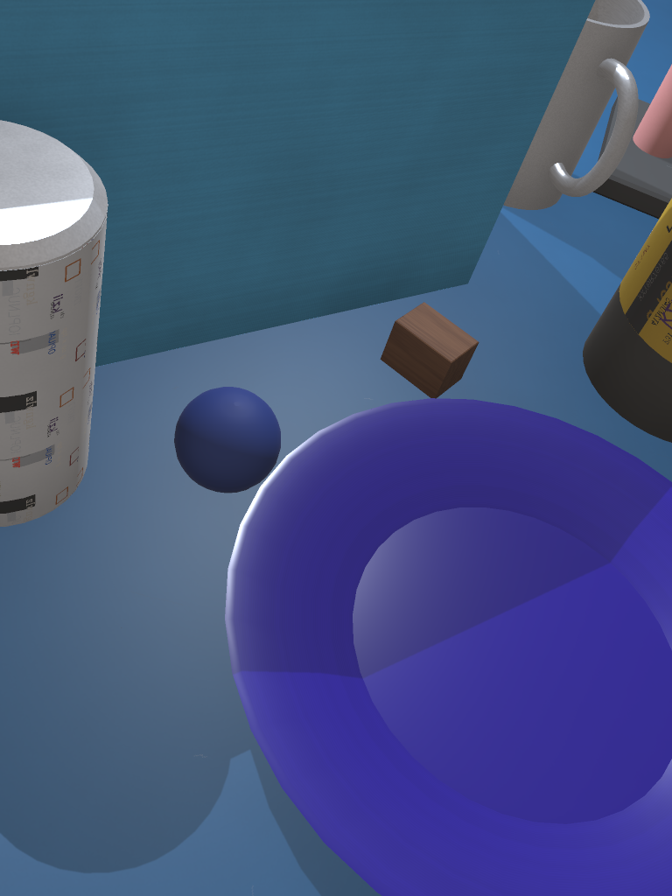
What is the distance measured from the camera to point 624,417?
447mm

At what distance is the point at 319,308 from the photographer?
43.6 centimetres

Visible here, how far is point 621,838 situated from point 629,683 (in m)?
0.060

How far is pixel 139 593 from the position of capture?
322 mm

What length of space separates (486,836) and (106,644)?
0.135 meters

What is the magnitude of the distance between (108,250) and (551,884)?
0.259m

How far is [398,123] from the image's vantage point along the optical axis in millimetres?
372

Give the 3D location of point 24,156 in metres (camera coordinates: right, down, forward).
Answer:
(-0.088, -0.083, 0.265)

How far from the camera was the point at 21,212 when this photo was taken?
249 millimetres

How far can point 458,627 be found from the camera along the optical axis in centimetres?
34.1

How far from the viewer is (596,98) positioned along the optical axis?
0.502 m

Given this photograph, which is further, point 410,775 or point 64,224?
point 410,775

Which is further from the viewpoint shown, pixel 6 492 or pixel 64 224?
pixel 6 492

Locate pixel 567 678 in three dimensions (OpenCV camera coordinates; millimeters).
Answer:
(84, 83, 338)

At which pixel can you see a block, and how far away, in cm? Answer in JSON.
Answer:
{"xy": [429, 350], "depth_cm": 40.9}

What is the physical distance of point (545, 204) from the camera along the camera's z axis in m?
0.552

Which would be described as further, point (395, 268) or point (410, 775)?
point (395, 268)

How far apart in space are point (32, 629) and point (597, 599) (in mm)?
210
